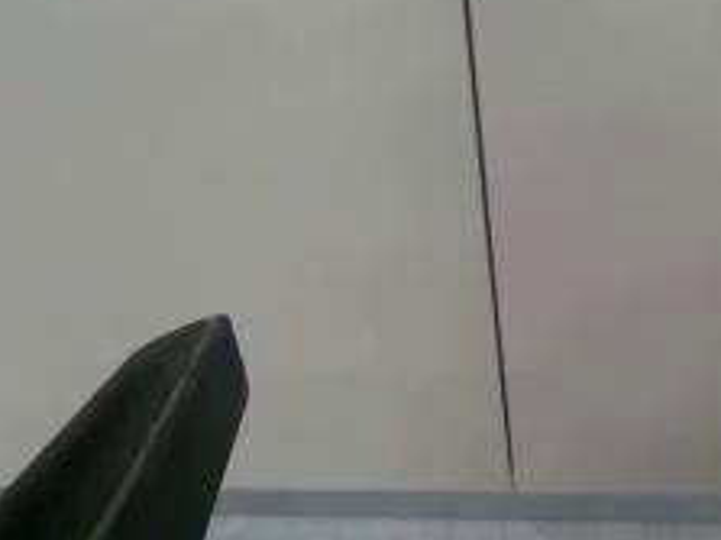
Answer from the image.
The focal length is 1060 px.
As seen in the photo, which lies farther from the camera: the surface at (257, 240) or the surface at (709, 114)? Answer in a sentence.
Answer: When the surface at (257, 240) and the surface at (709, 114) are compared by camera distance, the farther is the surface at (257, 240).
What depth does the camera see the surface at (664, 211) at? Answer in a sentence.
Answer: The estimated depth of the surface at (664, 211) from the camera is 55.6 cm.
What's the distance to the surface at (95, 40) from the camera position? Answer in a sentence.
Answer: From the lens, the surface at (95, 40) is about 53.7 cm away.
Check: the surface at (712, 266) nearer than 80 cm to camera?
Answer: yep
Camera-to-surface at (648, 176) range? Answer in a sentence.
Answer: The camera sees the surface at (648, 176) at a depth of 54.3 cm.
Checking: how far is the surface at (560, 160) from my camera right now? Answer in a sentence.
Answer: The distance between the camera and the surface at (560, 160) comes out to 54.3 cm.
